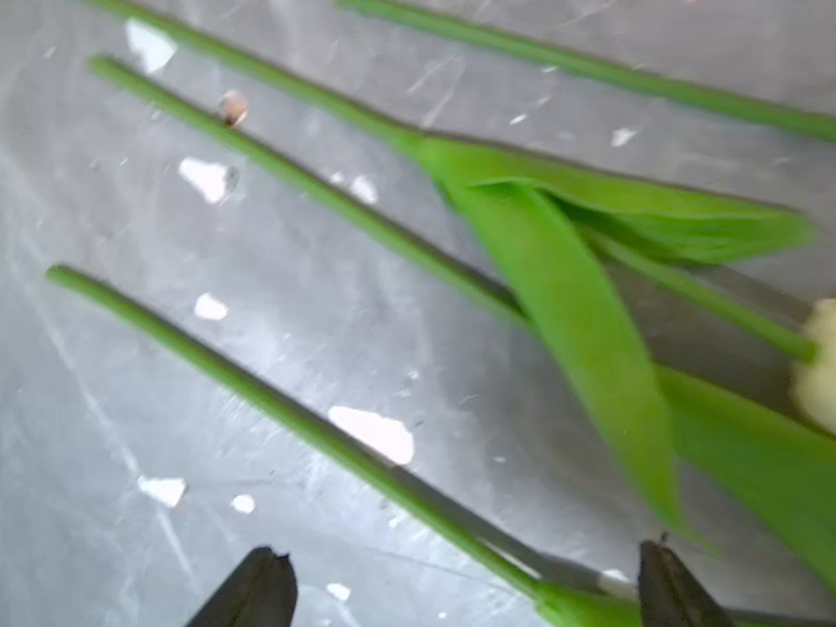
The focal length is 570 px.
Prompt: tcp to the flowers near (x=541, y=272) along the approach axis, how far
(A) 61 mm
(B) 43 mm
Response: A

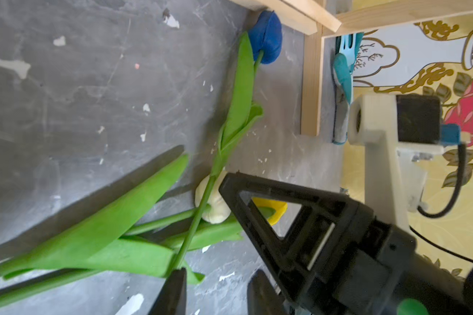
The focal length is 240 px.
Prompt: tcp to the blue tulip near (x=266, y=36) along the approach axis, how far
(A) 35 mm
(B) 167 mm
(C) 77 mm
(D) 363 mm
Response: B

